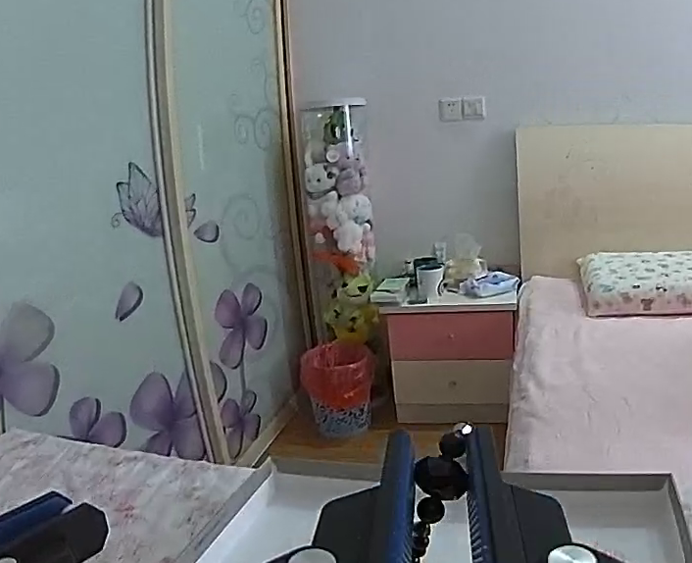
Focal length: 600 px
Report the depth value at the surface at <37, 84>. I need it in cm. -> 116.9 cm
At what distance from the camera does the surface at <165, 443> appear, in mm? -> 1593 mm
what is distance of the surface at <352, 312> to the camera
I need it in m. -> 2.258 m
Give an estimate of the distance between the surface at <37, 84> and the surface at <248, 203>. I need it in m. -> 0.994 m
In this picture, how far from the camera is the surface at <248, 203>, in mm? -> 2084 mm
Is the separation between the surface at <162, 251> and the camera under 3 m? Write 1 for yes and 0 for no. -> 1
